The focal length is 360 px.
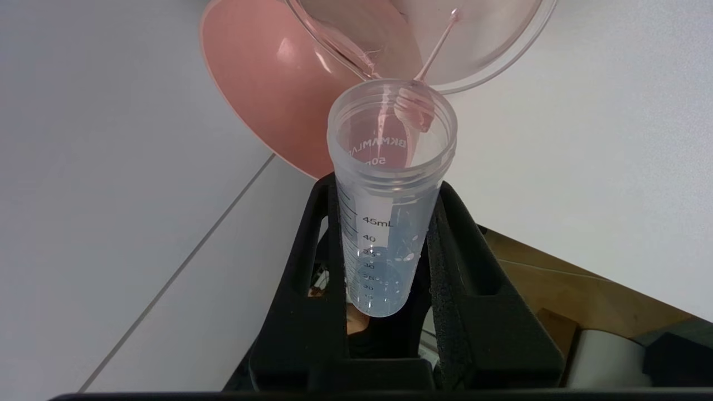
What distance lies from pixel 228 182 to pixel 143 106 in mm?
131

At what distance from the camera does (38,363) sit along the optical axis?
0.29 meters

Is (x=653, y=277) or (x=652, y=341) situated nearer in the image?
(x=653, y=277)

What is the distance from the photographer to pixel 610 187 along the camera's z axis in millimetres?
241

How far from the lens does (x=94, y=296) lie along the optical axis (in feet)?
1.00

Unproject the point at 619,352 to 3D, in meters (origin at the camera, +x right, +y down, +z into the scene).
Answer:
(1.720, 0.996, 2.293)

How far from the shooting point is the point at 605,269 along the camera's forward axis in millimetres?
315

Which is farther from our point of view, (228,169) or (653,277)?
(228,169)

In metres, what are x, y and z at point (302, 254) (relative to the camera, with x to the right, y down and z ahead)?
(-0.013, 0.015, 0.093)

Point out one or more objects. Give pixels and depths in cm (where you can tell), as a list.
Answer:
- thin pink-red thread (440,42)
- beaker (496,50)
- pink bowl (261,84): 26.5 cm

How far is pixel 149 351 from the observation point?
0.39 meters

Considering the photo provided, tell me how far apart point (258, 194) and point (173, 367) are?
23.7cm

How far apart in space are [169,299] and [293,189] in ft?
0.69

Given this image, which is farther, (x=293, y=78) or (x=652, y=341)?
(x=652, y=341)

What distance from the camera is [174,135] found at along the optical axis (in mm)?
308

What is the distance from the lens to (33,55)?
0.20m

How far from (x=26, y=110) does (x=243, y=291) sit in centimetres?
34.6

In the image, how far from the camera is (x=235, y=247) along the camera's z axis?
17.64 inches
